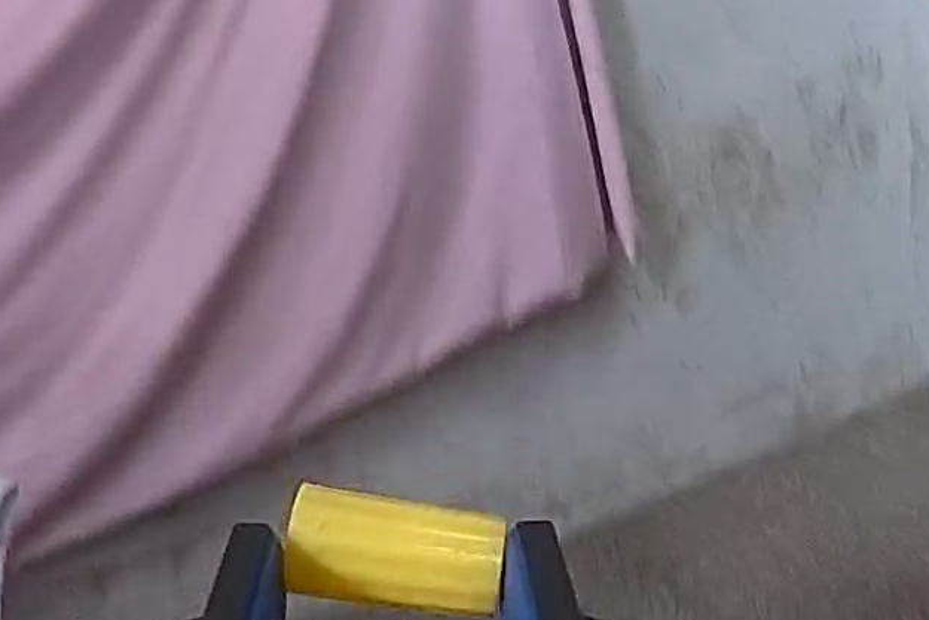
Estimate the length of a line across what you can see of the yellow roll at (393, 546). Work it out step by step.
Real size ≈ 1.5 cm
Edge pixels: (383, 609), (402, 500)
Size in the image = √((402 - 383)² + (609 - 500)²) = 111 px
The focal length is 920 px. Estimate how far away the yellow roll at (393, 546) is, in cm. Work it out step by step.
Depth = focal length · real size / size in the image = 920 · 1.5 / 111 = 12.4 cm
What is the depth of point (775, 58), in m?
1.228
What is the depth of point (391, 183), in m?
1.027
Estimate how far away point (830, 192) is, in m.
1.298
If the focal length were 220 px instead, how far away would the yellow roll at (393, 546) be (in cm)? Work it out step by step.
Depth = focal length · real size / size in the image = 220 · 1.5 / 111 = 3.0 cm
